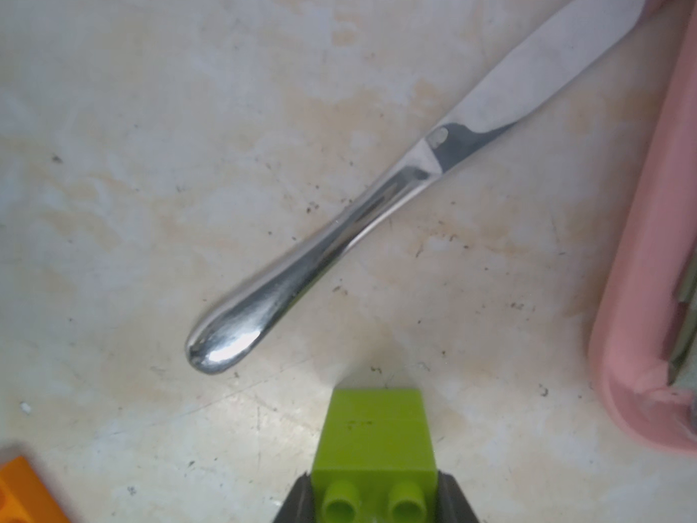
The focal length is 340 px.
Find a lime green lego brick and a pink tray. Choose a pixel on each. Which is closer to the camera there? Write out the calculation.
Lime green lego brick: pixel (375, 471), depth ≈ 8.2 cm
Pink tray: pixel (647, 408), depth ≈ 10.9 cm
Compare the depths: 8.2 < 10.9
Closer to the camera: lime green lego brick
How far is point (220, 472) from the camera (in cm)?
11.6
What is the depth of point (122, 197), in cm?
9.3
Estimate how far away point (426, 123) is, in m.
0.089
